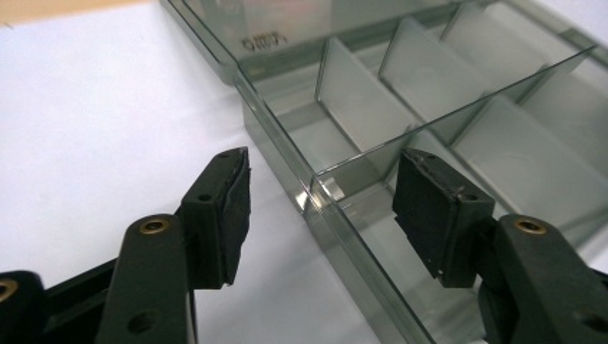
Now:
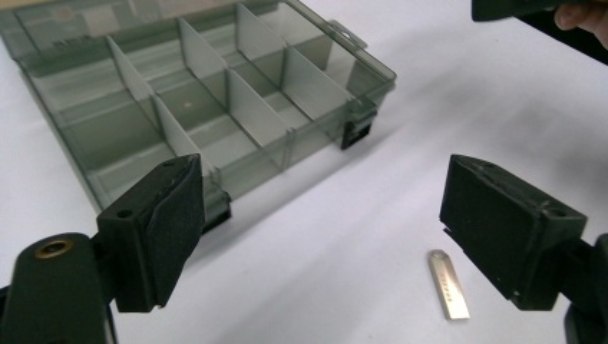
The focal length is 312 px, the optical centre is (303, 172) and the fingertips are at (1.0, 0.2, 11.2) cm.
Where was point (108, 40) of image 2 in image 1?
[328, 42]
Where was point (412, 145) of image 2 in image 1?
out of view
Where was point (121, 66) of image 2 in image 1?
[329, 71]
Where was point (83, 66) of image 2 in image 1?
[288, 71]
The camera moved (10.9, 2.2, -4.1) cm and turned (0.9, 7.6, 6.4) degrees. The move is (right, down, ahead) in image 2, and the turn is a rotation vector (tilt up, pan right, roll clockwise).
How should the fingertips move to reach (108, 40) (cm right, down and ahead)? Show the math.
Same point in image 1: (328, 42)
Lens distortion: small
Without the rotation = (328, 42) rotated by (-0.9, -7.6, -6.4) degrees = (272, 48)
Parallax in x = 272 - 108 = 164 px
Pixels from centre = 272 - 303 = -31 px
Depth = (focal length · move right - pixels from centre · move ahead) / parallax = (312 · 10.9 - (-31) · (-4.1)) / 164 = (3400.8 - 127.1) / 164 = 3273.7 / 164 = 20.0 cm
Right of the camera ≈ -12.7 cm
Down from the camera ≈ -8.5 cm
Offset = (right, down, depth) - fingertips = (-12.7, -8.5, 20.0) - (1.0, 0.2, 11.2) = (-13.7, -8.7, 8.8) cm
Between the fingers? no
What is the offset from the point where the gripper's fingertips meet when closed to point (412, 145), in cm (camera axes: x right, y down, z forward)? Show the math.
Same point in image 1: out of view, so can't triangulate
Estimated depth ≈ 24.2 cm
Right of the camera = (x - centre x) · depth / focal length = (412 - 303) · 24.2 / 312 = 8.5 cm
Down from the camera = (y - centre y) · depth / focal length = (145 - 172) · 24.2 / 312 = -2.1 cm
Offset = (right, down, depth) - fingertips = (8.5, -2.1, 24.2) - (1.0, 0.2, 11.2) = (7.5, -2.3, 13.0) cm
Between the fingers? no
